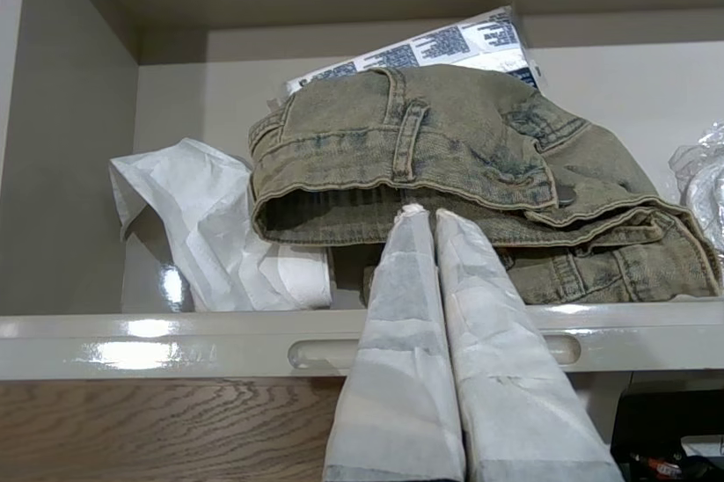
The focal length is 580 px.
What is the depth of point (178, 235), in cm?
39.0
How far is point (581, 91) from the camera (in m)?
0.49
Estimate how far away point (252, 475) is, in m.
0.82
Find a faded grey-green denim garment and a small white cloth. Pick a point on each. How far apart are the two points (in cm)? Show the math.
Faded grey-green denim garment: pixel (443, 136), depth ≈ 32.9 cm
Small white cloth: pixel (248, 273), depth ≈ 40.0 cm
Difference in the image plane ≈ 15.1 cm
Depth difference = 40.0 − 32.9 = 7.1 cm
Straight-line distance = √(difference in the image plane² + depth difference²) = √(15.1² + 7.1²) = 16.7 cm
